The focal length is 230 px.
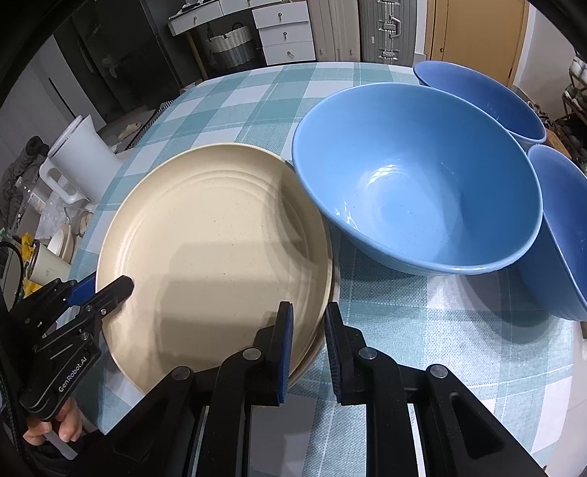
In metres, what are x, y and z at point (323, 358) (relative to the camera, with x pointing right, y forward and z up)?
(0.022, 0.158, -0.089)

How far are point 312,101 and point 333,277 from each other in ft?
1.020

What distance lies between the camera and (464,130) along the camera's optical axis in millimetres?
149

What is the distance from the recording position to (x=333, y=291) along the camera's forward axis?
133 millimetres

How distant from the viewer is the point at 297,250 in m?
0.160

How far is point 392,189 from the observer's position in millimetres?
203

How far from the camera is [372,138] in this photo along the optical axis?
0.189 meters

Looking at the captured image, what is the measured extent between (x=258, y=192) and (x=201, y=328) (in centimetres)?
11.3

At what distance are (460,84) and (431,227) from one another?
0.806 feet

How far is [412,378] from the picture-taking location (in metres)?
0.063

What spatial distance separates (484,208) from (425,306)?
9.9 centimetres

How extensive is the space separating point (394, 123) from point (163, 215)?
227mm

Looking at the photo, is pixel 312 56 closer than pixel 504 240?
No

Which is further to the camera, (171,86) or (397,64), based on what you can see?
(171,86)

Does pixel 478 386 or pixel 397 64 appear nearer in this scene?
pixel 478 386

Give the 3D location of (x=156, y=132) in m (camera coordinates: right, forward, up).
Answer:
(-0.294, 0.399, 0.228)

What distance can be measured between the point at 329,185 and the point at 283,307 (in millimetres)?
97

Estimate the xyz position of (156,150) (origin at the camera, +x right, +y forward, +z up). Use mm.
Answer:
(-254, 355, 165)

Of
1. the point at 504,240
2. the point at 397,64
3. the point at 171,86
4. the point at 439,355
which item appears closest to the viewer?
the point at 504,240

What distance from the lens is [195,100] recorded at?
43.6 centimetres

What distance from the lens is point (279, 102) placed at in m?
0.343

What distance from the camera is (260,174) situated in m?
0.185

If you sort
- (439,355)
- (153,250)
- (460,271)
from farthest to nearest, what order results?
(153,250) → (439,355) → (460,271)
